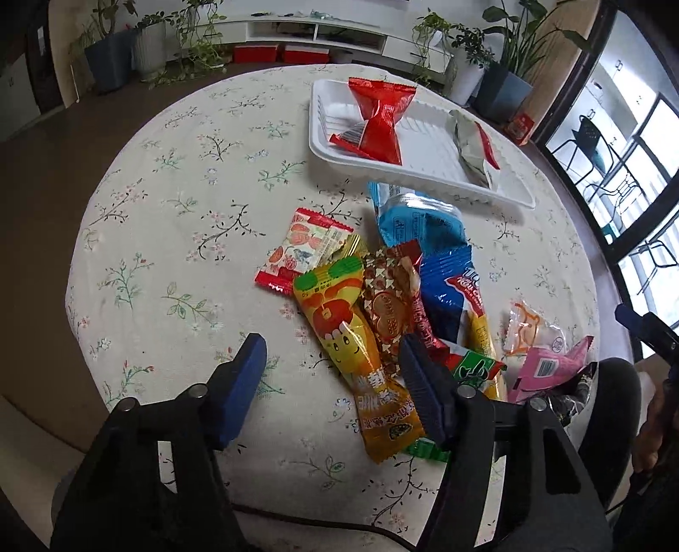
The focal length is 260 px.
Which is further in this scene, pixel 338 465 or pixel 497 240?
pixel 497 240

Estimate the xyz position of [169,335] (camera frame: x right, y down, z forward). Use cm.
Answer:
(-10.7, 4.1, 14.7)

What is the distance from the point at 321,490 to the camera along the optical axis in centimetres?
12.0

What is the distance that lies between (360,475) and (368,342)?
8.9 cm

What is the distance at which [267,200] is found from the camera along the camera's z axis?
21.5 cm

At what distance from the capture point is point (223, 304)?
0.17m

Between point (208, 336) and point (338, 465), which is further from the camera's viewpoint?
point (208, 336)

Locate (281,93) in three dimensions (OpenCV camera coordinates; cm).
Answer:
(-7.6, -27.0, 32.4)

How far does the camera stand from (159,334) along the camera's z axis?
5.73 inches

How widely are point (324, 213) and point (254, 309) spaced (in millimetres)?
101

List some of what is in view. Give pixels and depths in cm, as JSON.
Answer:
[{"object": "yellow snack packet", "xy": [352, 336], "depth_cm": 14.6}, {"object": "table", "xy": [170, 212], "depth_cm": 19.1}]

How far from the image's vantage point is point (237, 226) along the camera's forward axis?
0.20 m

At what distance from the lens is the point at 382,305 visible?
15.5cm

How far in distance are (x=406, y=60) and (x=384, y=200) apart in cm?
199.2

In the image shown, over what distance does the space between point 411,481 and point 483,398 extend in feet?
0.38

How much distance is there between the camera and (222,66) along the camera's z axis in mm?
1358

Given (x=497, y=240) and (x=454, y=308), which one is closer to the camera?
(x=454, y=308)

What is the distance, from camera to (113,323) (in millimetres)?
138
